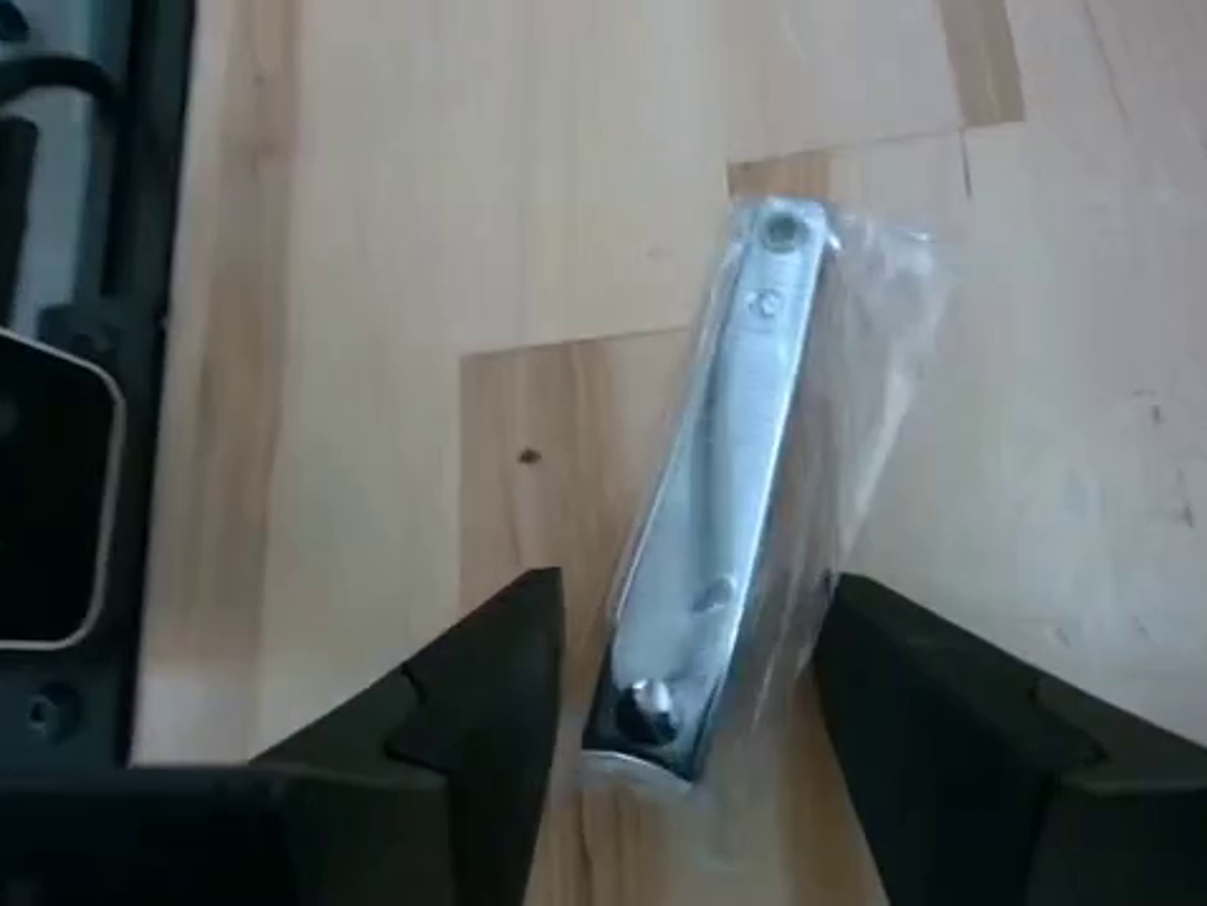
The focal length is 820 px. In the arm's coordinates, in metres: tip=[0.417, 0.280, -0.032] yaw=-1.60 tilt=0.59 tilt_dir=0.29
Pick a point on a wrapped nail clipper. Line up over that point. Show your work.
Wrapped nail clipper: pixel (719, 494)
Spot straight below the gripper: (693, 600)
Offset right in the picture ≈ 0.007 m
Offset up in the picture ≈ 0.009 m
Picture right, in the arm's axes = (cos(yaw), sin(yaw)) = (cos(-1.60), sin(-1.60)) = (-0.029, -1.000)
Picture up, in the arm's axes = (-sin(yaw), cos(yaw)) = (1.000, -0.029)
Move = offset right × picture right + offset up × picture up = 0.007 × (-0.029, -1.000) + 0.009 × (1.000, -0.029) = (0.009, -0.007) m
Target = tip + move = (0.417, 0.280) + (0.009, -0.007) = (0.426, 0.273) m
Length of the move = √(0.009² + (-0.007)²) = 0.011 m
Lined up to begin with (within 0.02 m)? 0.011 < 0.02, so yes
